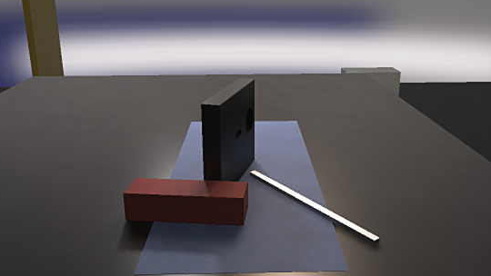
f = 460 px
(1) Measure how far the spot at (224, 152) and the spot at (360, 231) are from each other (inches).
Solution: 8 in
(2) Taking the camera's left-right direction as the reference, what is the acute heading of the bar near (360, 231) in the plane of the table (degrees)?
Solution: 55°
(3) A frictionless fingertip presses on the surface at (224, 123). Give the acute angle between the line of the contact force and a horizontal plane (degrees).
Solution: 0°
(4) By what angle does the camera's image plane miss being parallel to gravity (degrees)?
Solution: 20°
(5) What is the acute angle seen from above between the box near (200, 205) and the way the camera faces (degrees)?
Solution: 83°
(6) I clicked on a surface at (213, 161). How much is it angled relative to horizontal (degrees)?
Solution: 90°
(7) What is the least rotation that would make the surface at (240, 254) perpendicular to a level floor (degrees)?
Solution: 90°
